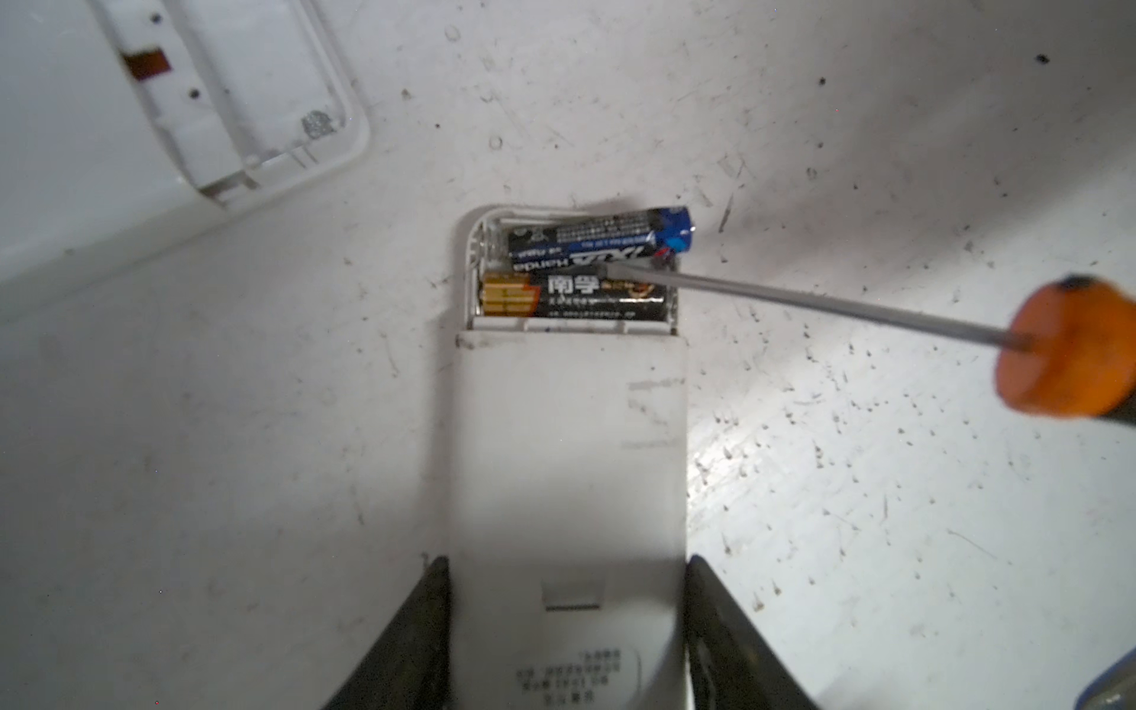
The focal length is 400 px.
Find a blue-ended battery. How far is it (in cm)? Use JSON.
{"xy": [629, 235], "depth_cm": 9.0}
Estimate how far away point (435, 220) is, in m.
0.100
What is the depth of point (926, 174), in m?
0.126
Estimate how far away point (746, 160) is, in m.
0.115
